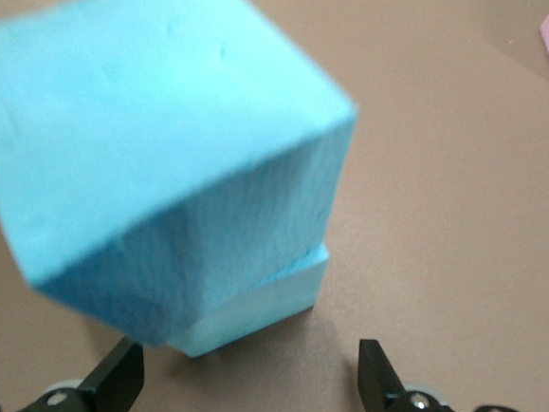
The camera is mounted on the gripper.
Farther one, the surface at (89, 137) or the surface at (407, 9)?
The surface at (407, 9) is deeper.
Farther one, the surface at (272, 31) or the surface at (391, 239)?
The surface at (391, 239) is deeper.
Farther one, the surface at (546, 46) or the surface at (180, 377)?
The surface at (546, 46) is deeper.
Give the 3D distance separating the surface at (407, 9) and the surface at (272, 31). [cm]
Estimated: 24.4 cm.
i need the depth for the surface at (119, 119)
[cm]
Looks like 6.6 cm.
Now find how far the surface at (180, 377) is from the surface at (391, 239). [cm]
They're about 11.8 cm apart.
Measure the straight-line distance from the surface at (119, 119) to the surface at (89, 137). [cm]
approx 0.6 cm
